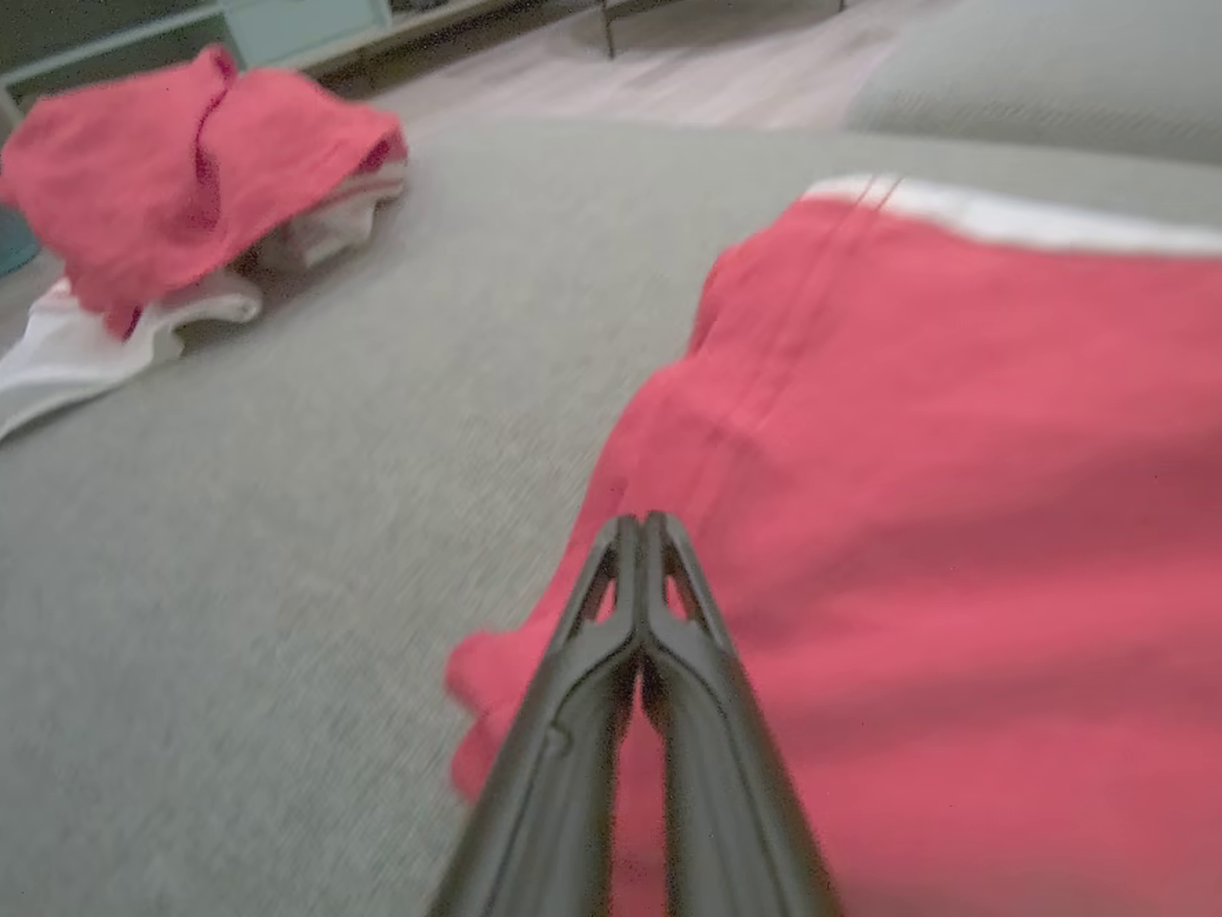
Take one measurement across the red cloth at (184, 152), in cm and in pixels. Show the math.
Physical size ~ 12.3 cm
Endpoints: (43, 243), (302, 77)
Size in the image = sqrt((302 - 43)**2 + (243 - 77)**2) = 308 px
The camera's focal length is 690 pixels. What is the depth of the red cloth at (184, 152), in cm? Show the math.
Distance = focal length * physical size / size in the image = 690 * 12.3 / 308 = 27.6 cm
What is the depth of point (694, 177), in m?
0.307
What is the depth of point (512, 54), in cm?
205.8
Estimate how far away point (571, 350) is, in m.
0.213
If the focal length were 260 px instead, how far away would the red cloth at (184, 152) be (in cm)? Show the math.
Distance = focal length * physical size / size in the image = 260 * 12.3 / 308 = 10.4 cm
